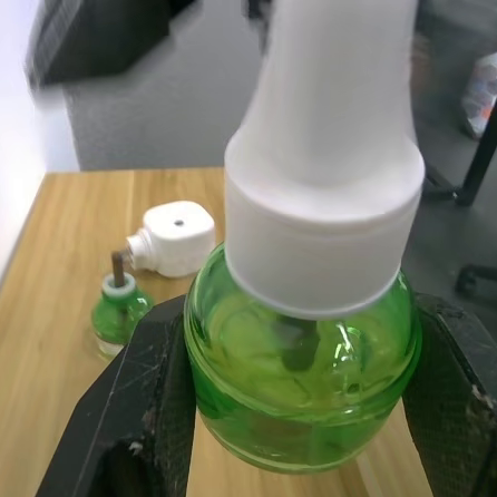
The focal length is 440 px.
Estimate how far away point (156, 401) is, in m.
0.060
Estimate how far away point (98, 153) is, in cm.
64.2
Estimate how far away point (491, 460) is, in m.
0.059
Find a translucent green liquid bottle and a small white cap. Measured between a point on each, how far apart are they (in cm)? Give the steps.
Translucent green liquid bottle: at (296, 395), depth ~ 6.8 cm
Small white cap: at (327, 166), depth ~ 5.5 cm
Offset in the image plane ~ 3.3 cm
Depth offset = 6.8 - 5.5 = 1.3 cm
Distance = sqrt(offset in the image plane**2 + depth offset**2) = sqrt(3.3**2 + 1.3**2) = 3.5 cm
